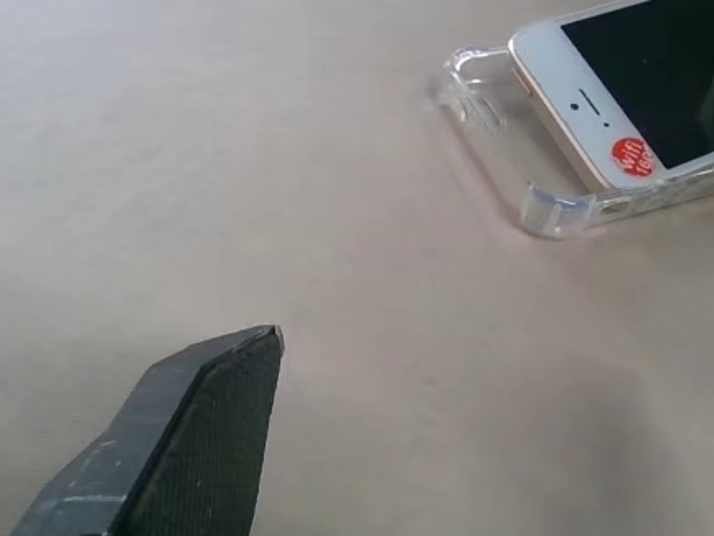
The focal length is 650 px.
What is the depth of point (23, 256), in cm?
12.5
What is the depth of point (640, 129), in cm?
15.3
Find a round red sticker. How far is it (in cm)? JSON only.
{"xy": [634, 157], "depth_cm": 14.8}
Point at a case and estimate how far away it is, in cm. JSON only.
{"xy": [479, 98], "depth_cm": 16.8}
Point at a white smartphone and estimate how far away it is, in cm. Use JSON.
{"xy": [655, 86], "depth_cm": 16.1}
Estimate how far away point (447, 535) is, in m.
0.108
